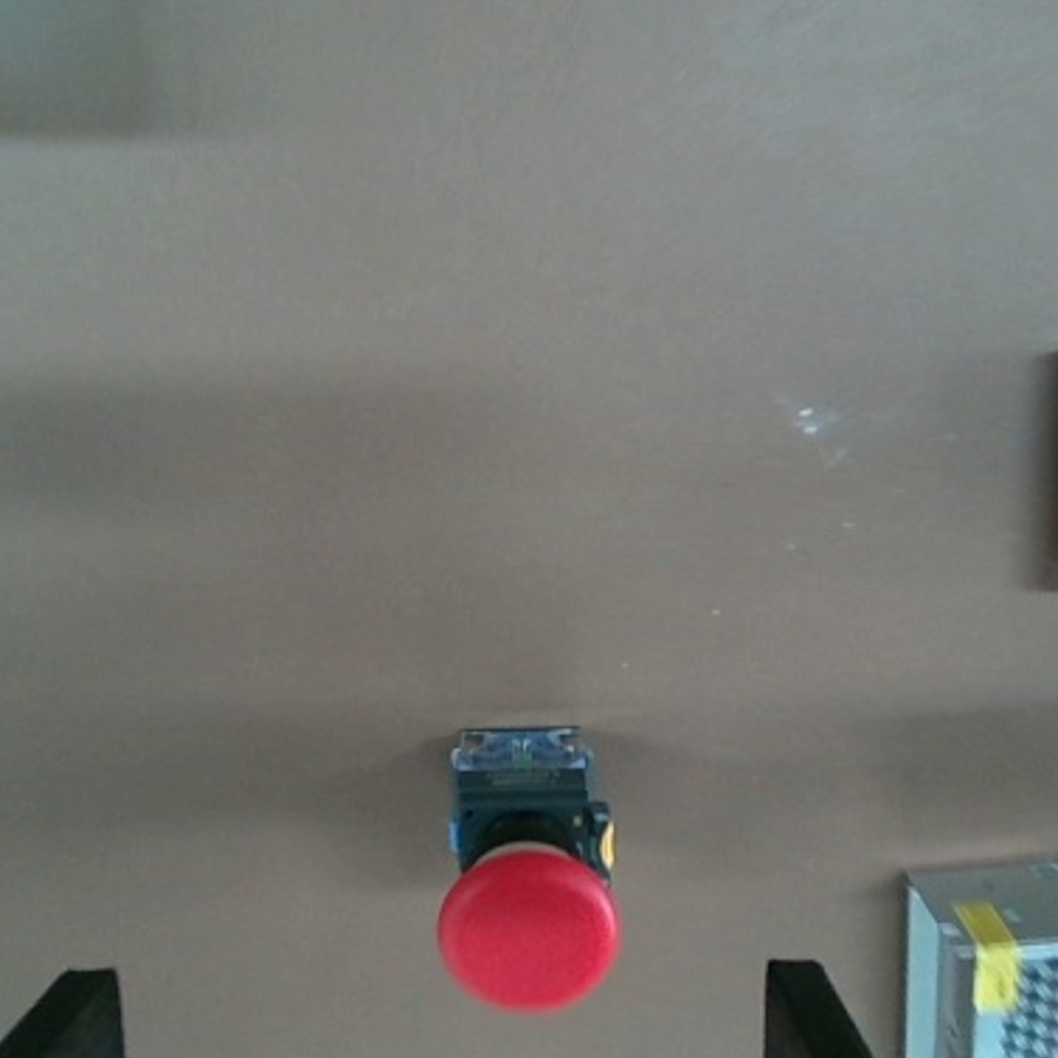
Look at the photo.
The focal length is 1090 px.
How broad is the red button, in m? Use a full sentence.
The span of the red button from edge to edge is 0.037 m.
